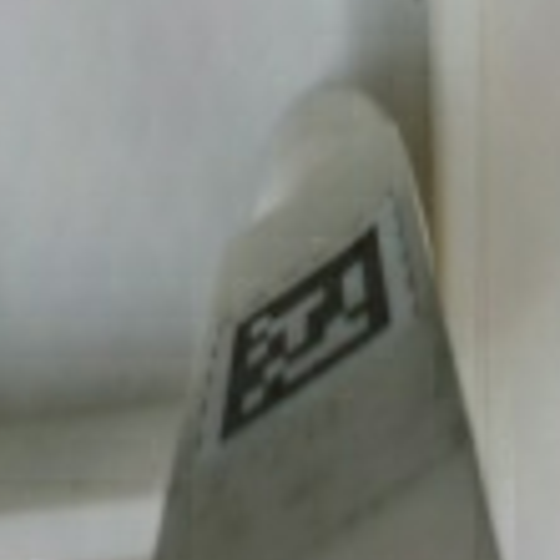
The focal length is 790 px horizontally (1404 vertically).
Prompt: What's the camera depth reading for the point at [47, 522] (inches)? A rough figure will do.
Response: Looks like 6 inches.

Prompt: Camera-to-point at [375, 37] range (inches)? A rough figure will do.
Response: The point at [375, 37] sits about 6 inches away.

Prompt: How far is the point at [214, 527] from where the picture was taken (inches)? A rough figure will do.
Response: Close to 3 inches.

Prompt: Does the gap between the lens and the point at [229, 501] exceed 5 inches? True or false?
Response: false

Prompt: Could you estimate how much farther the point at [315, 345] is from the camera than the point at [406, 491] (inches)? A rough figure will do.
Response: Something like 1 inch.

